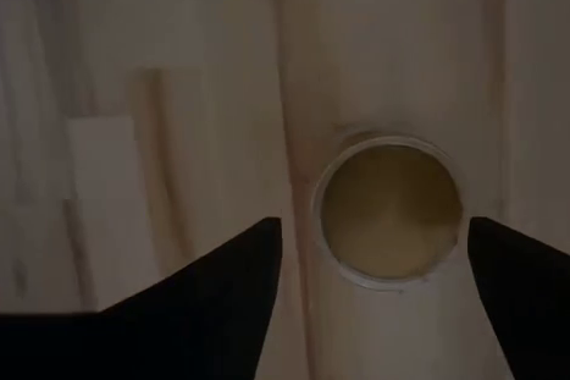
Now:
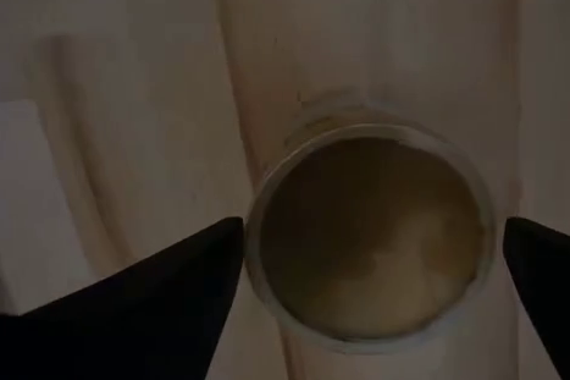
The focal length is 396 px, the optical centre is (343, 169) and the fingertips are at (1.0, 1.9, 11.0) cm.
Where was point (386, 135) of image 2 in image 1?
[403, 143]
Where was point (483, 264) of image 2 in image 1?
[462, 235]
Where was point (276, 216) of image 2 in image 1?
[330, 194]
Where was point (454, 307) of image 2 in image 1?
[441, 263]
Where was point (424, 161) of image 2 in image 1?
[425, 161]
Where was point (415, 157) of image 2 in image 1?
[420, 157]
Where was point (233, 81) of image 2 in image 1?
[284, 108]
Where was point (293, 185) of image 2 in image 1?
[342, 174]
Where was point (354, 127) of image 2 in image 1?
[380, 139]
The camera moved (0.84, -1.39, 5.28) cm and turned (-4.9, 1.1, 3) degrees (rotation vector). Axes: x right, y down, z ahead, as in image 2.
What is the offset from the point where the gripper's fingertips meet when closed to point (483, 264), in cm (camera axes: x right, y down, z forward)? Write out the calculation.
Match in image 1: (462, 235)
Lens distortion: small
Without the rotation = (462, 235) rotated by (4.9, -1.1, -3) degrees = (455, 194)
Disparity in y = 194 − 264 = -70 px
Pixels from centre = 194 − 169 = 25 px
Depth = (focal length × move down − pixels from centre × move ahead) / disparity = (396 × (-1.39) − 25 × 5.28) / (-70) = (-550.44 − 132) / (-70) = -682.44 / (-70) = 9.7 cm
Right of the camera = (x − centre x) × depth / focal length = (483 − 343) × 9.7 / 396 = 3.4 cm
Down from the camera = (y − centre y) × depth / focal length = (264 − 169) × 9.7 / 396 = 2.3 cm
Offset = (right, down, depth) − fingertips = (3.4, 2.3, 9.7) − (1.0, 1.9, 11.0) = (2.4, 0.4, -1.3) cm
Would the fingertips close on that exact spot? maybe
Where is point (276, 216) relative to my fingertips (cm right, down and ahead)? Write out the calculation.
Match in image 1: (330, 194)
Lens distortion: small
Without the rotation = (330, 194) rotated by (4.9, -1.1, -3) degrees = (323, 161)
Disparity in y = 161 − 216 = -55 px
Pixels from centre = 161 − 169 = -8 px
Depth = (focal length × move down − pixels from centre × move ahead) / disparity = (396 × (-1.39) − (-8) × 5.28) / (-55) = (-550.44 − (-42.24)) / (-55) = -508.2 / (-55) = 9.2 cm
Right of the camera = (x − centre x) × depth / focal length = (276 − 343) × 9.2 / 396 = -1.6 cm
Down from the camera = (y − centre y) × depth / focal length = (216 − 169) × 9.2 / 396 = 1.1 cm
Offset = (right, down, depth) − fingertips = (-1.6, 1.1, 9.2) − (1.0, 1.9, 11.0) = (-2.6, -0.8, -1.8) cm
Would the fingertips close on that exact spot? maybe
